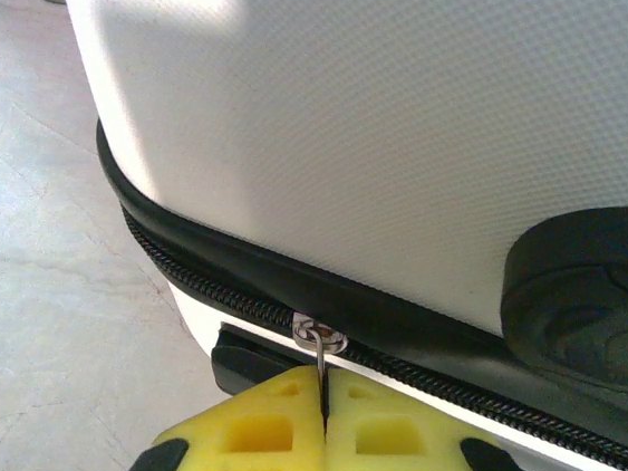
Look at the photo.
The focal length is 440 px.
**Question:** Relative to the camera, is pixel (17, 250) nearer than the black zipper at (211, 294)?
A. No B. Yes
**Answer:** A

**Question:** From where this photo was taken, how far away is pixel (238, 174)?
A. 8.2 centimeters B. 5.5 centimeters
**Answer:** A

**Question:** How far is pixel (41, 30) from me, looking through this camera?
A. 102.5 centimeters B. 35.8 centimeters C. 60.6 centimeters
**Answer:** B

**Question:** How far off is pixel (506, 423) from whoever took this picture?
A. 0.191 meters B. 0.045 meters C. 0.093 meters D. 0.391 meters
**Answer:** C

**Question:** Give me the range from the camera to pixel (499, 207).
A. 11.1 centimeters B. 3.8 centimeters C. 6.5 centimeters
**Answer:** C

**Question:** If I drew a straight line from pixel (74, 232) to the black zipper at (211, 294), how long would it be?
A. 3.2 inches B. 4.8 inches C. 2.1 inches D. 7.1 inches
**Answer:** D

